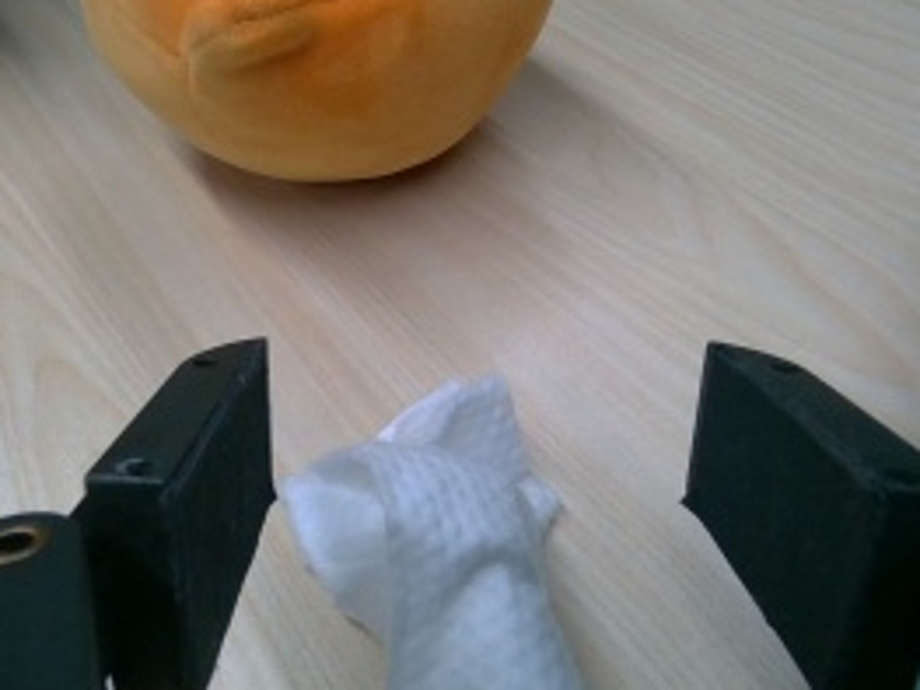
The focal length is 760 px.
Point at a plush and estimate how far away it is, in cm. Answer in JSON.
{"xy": [320, 36], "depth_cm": 17.5}
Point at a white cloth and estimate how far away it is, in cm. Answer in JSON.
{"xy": [421, 509], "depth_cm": 13.5}
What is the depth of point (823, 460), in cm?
7.5
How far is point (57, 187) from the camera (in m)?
0.25
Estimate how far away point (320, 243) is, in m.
0.23
